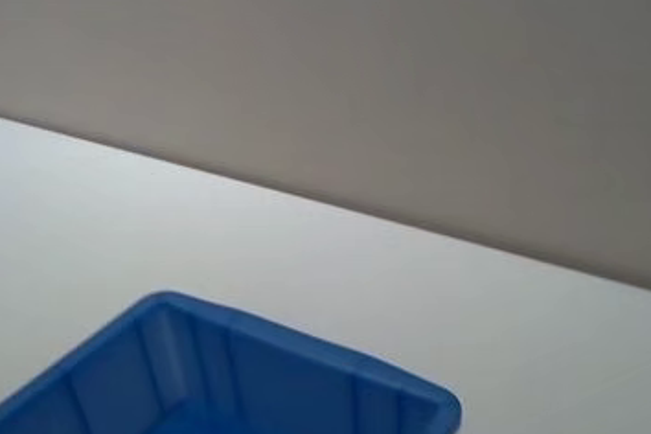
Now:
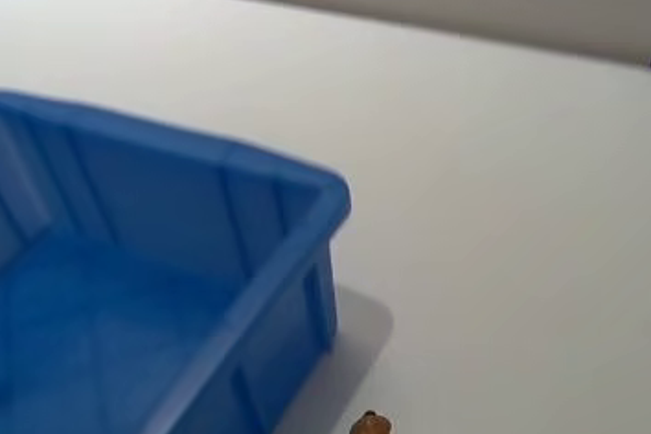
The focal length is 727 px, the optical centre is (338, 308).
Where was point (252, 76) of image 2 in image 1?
[355, 278]
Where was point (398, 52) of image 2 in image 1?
[481, 267]
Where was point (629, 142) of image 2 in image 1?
out of view
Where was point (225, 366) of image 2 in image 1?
out of view
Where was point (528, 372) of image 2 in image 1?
out of view
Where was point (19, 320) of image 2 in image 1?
out of view
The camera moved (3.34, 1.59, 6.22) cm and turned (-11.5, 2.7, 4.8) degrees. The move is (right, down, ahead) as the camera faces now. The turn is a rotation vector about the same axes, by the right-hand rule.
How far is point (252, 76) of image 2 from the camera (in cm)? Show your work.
In image 1: (355, 278)
Lens distortion: small
Corrected for the turn = (355, 278) rotated by (11.5, -2.7, -4.8) degrees = (312, 129)
Disparity in x = 312 − 252 = 60 px
Pixels from centre = 312 − 338 = -26 px
Depth = (focal length × move right − pixels from centre × move ahead) / disparity = (727 × 3.34 − (-26) × 6.22) / 60 = (2428.18 − (-161.72)) / 60 = 2589.9 / 60 = 43.2 cm
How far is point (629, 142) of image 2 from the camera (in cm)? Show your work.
In image 1: out of view, so can't triangulate
Estimated depth ≈ 35.5 cm
